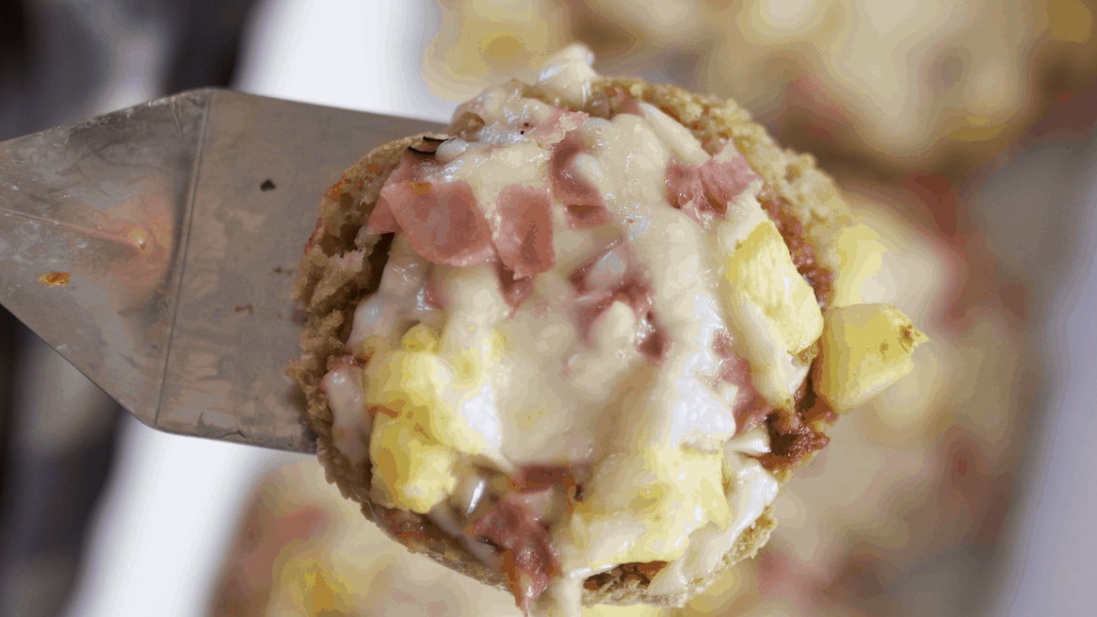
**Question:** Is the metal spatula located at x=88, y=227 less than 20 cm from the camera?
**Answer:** No.

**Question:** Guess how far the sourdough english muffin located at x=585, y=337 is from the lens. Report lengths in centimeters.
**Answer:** 28.9 cm.

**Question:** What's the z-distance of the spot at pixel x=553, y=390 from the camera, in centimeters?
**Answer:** 29.0 cm.

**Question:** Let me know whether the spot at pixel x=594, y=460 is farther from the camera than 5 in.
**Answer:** Yes.

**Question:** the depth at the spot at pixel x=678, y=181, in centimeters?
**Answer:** 29.7 cm.

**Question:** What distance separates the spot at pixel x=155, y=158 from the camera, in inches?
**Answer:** 12.6 in.

